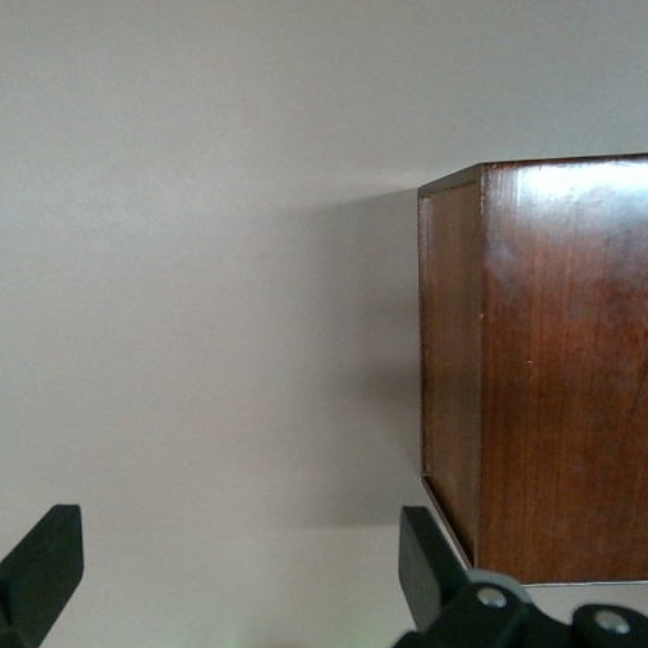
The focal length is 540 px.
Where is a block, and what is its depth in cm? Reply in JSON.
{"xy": [570, 269], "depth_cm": 40.3}
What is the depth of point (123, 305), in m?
0.64
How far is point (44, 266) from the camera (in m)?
0.63
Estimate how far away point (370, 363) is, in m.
0.64
